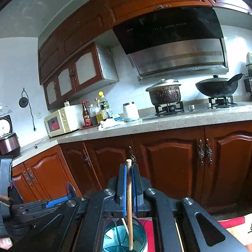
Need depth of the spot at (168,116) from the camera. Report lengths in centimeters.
64.1 cm
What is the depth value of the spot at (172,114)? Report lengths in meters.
0.672 m
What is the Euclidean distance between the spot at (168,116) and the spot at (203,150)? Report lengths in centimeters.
27.0 cm
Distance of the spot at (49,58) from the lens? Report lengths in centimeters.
117.8 cm
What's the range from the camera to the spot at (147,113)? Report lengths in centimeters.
105.7 cm
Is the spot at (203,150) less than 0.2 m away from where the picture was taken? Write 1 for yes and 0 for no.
0
